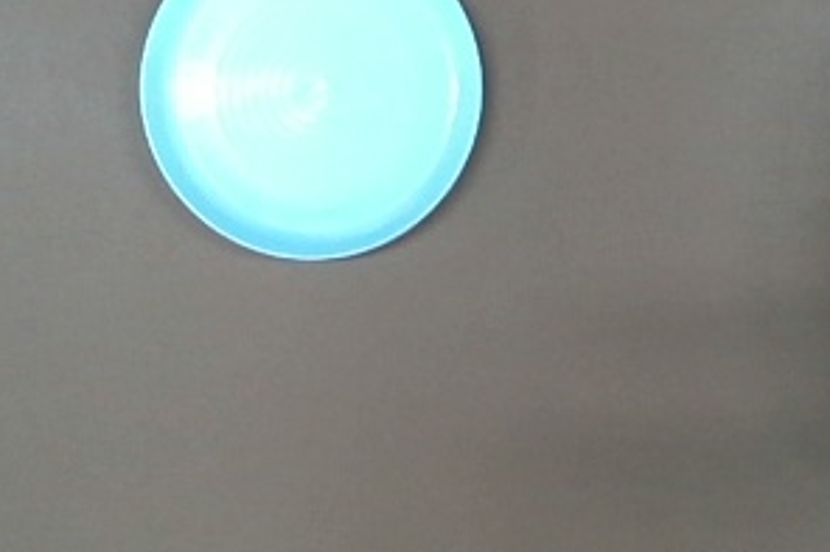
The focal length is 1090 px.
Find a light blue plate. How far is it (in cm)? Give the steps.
Location: (312, 71)
Edges: (141, 88), (480, 88)
Apparent size = 480 − 141 = 339 px
Actual size ≈ 18.5 cm
Depth = focal length × actual size ÷ apparent size = 1090 × 18.5 ÷ 339 = 59.5 cm
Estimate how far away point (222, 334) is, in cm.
61.4
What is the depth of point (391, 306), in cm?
61.5
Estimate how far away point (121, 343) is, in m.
0.613
